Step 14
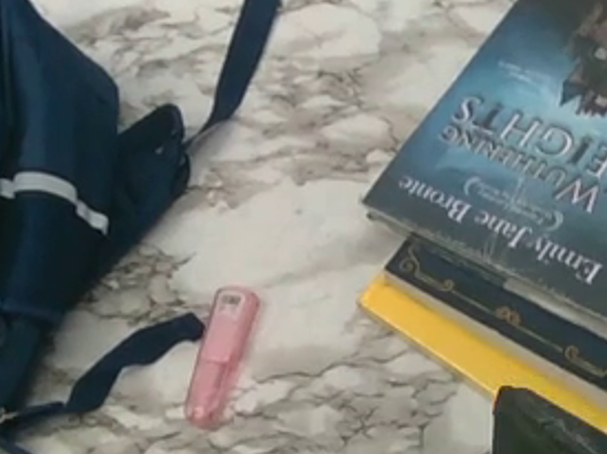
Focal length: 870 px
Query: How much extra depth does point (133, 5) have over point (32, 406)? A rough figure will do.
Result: 18 centimeters
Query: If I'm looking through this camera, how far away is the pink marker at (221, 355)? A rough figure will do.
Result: 50 centimeters
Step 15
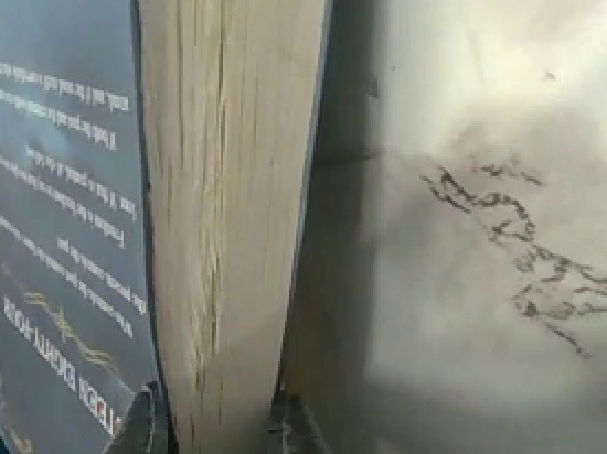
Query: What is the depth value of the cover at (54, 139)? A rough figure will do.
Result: 17 centimeters
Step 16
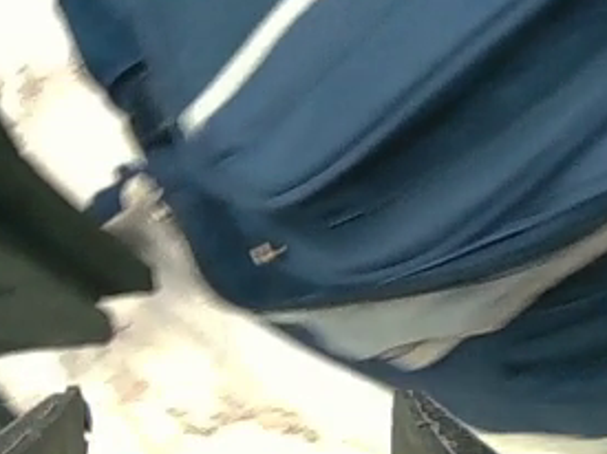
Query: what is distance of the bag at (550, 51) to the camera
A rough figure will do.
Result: 20 centimeters
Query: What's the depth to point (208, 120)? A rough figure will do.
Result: 27 centimeters
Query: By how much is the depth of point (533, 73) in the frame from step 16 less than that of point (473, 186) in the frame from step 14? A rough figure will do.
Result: 25 centimeters
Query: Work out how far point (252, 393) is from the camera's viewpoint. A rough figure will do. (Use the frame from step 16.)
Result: 36 centimeters
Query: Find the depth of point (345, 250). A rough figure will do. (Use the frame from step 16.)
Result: 24 centimeters
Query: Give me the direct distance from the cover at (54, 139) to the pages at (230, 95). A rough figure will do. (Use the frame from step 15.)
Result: 6 centimeters
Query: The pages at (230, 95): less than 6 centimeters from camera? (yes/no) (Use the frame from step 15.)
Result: No
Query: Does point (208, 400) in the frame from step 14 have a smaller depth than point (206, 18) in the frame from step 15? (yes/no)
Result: No
